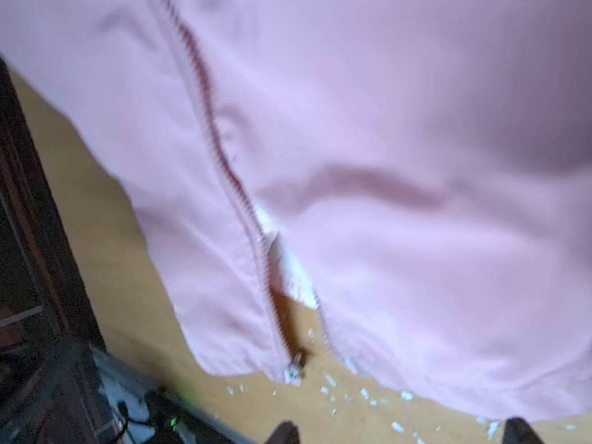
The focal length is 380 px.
[request] Estimate depth: the surface at [439, 167].
[reply] 13 cm
[request] Depth to the surface at [304, 222], please.
[reply] 19 cm
[request] Going by depth from the camera, is the surface at [232, 186] the nearer one relative to the surface at [148, 27]? (yes/no)
[reply] no
